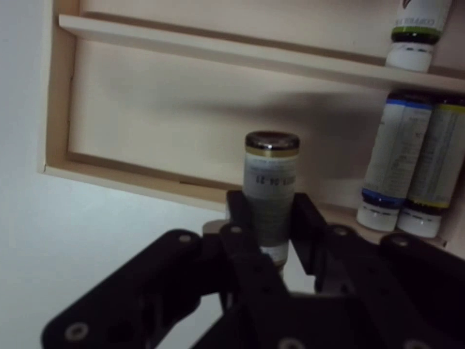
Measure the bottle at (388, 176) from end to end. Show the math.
True size ≈ 8.0 cm
Endpoints: (373, 229), (413, 91)
Size in pixels = √((413 − 373)² + (229 − 91)²) = 144 px
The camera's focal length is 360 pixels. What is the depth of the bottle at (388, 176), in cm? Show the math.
Depth = focal length × true size ÷ size in pixels = 360 × 8.0 ÷ 144 = 20.0 cm
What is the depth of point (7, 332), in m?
0.29
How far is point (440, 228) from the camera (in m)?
0.21
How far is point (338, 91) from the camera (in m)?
0.21
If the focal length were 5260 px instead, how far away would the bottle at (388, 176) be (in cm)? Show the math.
Depth = focal length × true size ÷ size in pixels = 5260 × 8.0 ÷ 144 = 292.2 cm
